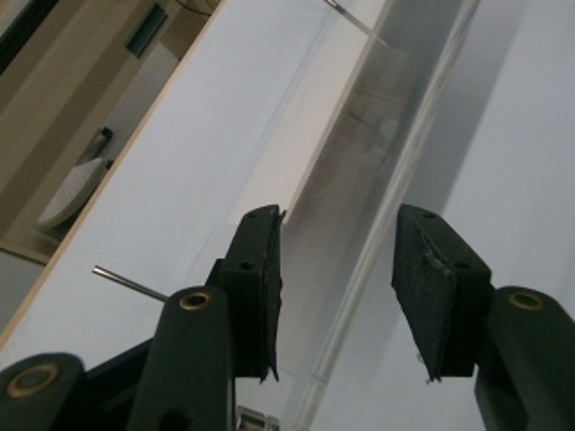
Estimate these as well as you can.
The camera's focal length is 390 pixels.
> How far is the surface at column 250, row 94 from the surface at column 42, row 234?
Somewhere around 173.5 centimetres.
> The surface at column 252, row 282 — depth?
That's 7.6 centimetres.
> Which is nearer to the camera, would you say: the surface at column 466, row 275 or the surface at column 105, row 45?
It looks like the surface at column 466, row 275 is nearer.
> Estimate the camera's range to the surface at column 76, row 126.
Depth: 136.2 centimetres.
